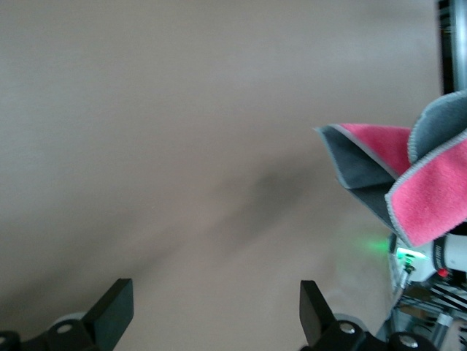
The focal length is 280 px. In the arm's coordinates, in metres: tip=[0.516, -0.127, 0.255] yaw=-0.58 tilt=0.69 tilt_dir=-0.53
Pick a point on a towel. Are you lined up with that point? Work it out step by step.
Towel: at (430, 193)
Going straight down, the gripper lands at: (100, 219)
Gap right in the image ~ 0.231 m
Gap up in the image ~ 0.038 m
Image right, in the arm's axes = (cos(yaw), sin(yaw)) = (cos(-0.58), sin(-0.58)) = (0.836, -0.548)
Image up, in the arm's axes = (-sin(yaw), cos(yaw)) = (0.548, 0.836)
Move = gap right * image right + gap up * image up = 0.231 * (0.836, -0.548) + 0.038 * (0.548, 0.836) = (0.214, -0.095) m
Target = tip + move = (0.516, -0.127) + (0.214, -0.095) = (0.730, -0.222) m
Distance to move = sqrt(0.214**2 + (-0.095)**2) = 0.234 m
Lined up (within 0.02 m)? 0.234 >= 0.02, so no
